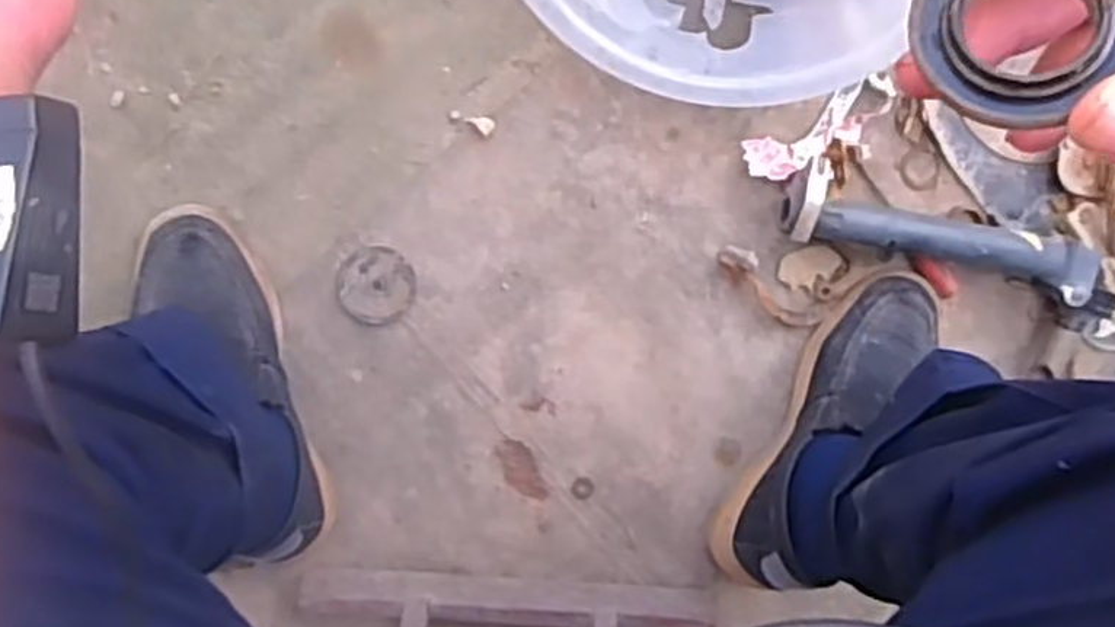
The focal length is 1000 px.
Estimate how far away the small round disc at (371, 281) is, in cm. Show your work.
Endpoints: (376, 244), (376, 329)
True size ≈ 6.6 cm
Apparent size = 329 - 244 = 85 px
Distance = focal length · true size / apparent size = 1000 · 6.6 / 85 = 77.6 cm
